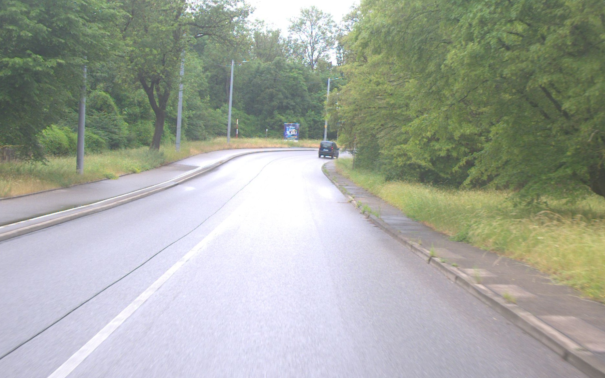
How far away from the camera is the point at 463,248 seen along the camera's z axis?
2059cm

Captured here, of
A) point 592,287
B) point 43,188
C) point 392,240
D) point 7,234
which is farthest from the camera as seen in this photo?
point 43,188

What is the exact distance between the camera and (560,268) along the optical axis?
15.7m

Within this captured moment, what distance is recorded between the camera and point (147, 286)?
14.2 meters

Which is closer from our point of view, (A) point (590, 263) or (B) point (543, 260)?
(A) point (590, 263)

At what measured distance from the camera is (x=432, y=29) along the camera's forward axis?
90.7ft

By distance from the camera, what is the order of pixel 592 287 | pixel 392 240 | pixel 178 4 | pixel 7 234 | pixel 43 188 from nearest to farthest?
pixel 592 287, pixel 7 234, pixel 392 240, pixel 43 188, pixel 178 4

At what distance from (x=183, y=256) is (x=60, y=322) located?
23.8ft

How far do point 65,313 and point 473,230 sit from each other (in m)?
13.1

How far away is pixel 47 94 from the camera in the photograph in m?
39.4

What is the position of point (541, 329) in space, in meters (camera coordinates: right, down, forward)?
(2.20, 1.29, 10.31)

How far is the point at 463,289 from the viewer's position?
14.5 meters

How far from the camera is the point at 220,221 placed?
2798 centimetres

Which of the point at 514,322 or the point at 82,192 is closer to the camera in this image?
the point at 514,322

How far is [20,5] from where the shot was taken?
125 ft

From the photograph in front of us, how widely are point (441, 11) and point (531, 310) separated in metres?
17.3

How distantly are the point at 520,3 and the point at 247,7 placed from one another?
46.1 meters

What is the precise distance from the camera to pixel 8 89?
38.3 metres

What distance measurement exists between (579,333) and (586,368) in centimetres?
144

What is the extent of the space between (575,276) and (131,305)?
579 cm

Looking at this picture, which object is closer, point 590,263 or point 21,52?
point 590,263

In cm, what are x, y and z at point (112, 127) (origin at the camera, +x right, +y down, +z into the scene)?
(-1360, -438, 7986)

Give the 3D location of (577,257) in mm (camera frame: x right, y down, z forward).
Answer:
(3651, 899, 14872)
